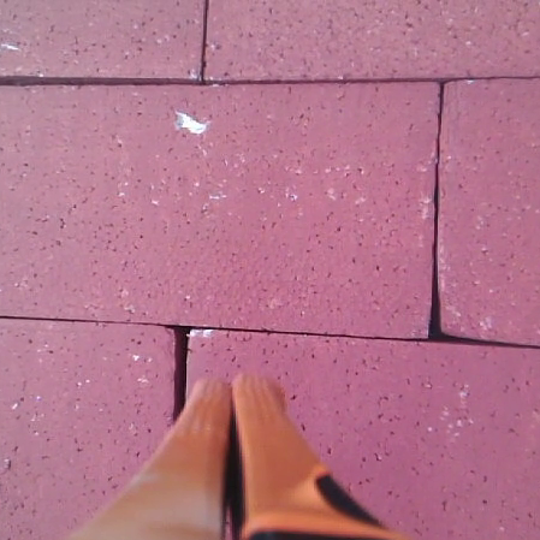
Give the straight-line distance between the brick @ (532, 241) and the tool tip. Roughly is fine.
Around 20cm.
